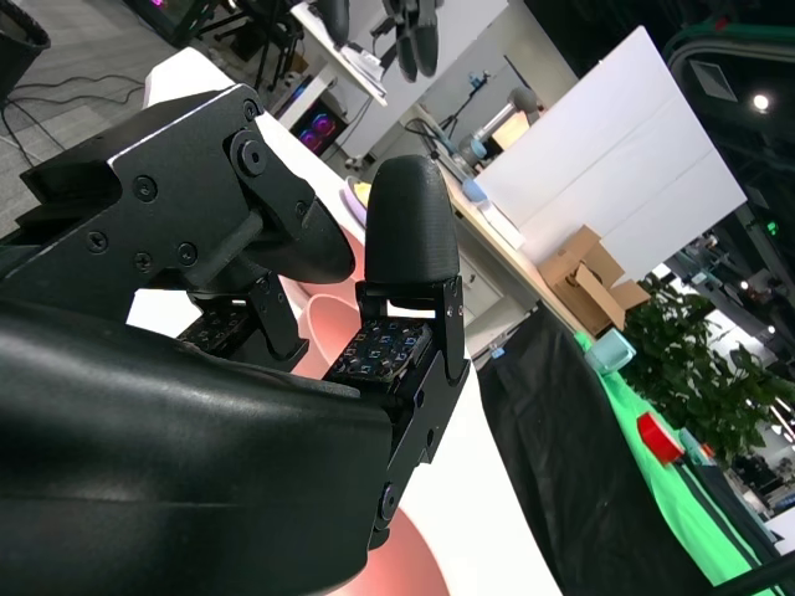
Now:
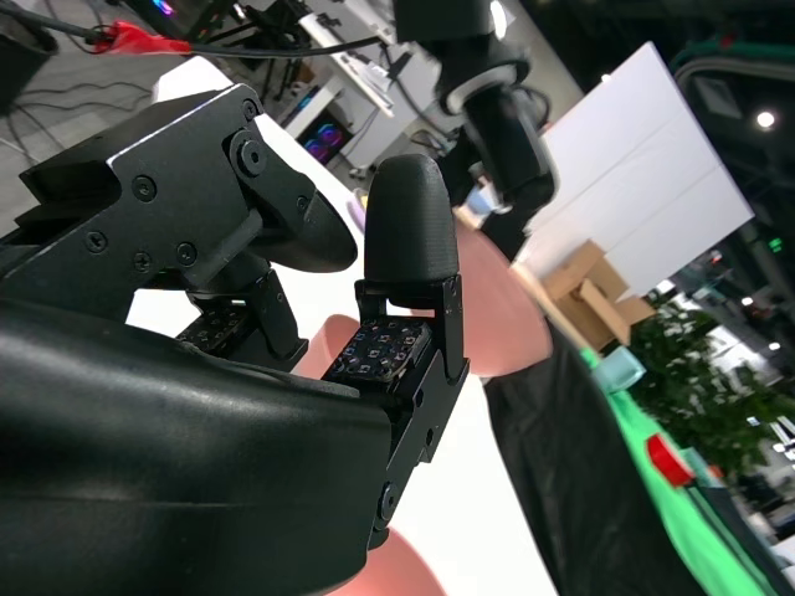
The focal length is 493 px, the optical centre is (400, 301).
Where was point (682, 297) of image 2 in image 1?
[679, 282]
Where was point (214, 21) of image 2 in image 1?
[205, 12]
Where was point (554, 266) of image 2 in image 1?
[550, 252]
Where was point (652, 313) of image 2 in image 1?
[648, 298]
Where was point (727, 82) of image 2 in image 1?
[722, 65]
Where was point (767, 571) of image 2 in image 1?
[755, 544]
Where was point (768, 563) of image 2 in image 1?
[758, 536]
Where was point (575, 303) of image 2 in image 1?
[571, 288]
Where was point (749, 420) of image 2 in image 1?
[747, 402]
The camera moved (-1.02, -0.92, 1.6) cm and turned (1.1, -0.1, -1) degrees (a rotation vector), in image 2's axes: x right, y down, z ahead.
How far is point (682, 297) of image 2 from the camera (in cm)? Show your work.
In image 1: (679, 282)
Lens distortion: small
Without the rotation = (679, 282) rotated by (-1.1, 0.1, 1) degrees = (680, 296)
Disparity in x = 680 - 682 = -2 px, too small to triangulate
Depth by eye ≈ 433.0 cm
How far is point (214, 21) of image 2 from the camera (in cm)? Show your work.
In image 1: (205, 12)
Lens distortion: small
Without the rotation = (205, 12) rotated by (-1.1, 0.1, 1) degrees = (213, 21)
Disparity in x = 213 - 214 = -1 px, too small to triangulate
Depth by eye ≈ 247.0 cm
